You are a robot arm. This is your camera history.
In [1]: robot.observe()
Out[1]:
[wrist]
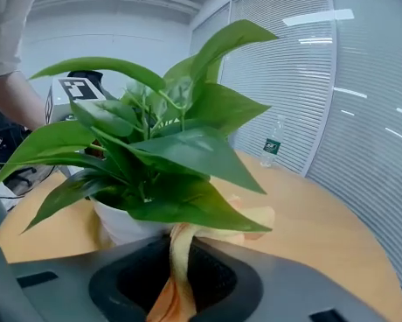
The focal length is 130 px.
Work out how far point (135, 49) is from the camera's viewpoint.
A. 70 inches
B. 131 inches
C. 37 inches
A
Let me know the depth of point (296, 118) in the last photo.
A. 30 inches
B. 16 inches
A
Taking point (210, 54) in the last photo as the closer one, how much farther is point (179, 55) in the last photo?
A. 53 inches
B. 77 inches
B
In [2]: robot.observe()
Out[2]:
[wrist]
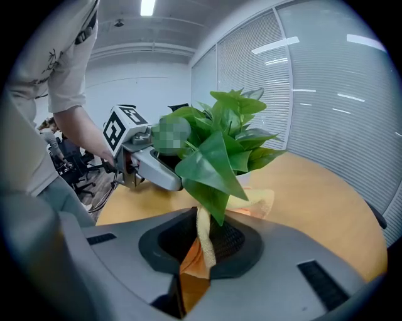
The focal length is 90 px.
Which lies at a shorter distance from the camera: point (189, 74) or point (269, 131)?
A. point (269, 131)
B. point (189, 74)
A
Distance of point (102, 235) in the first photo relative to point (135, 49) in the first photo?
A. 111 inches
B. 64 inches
A
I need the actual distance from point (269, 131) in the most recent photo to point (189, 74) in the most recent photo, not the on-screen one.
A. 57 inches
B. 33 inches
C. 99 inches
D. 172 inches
C
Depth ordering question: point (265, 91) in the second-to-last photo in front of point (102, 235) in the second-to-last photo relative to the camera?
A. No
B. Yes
A
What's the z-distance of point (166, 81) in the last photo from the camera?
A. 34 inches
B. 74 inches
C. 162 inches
B
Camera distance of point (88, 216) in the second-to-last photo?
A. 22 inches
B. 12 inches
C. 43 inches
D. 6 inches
D
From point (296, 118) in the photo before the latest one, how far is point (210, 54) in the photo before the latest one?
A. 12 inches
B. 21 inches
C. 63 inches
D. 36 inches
D
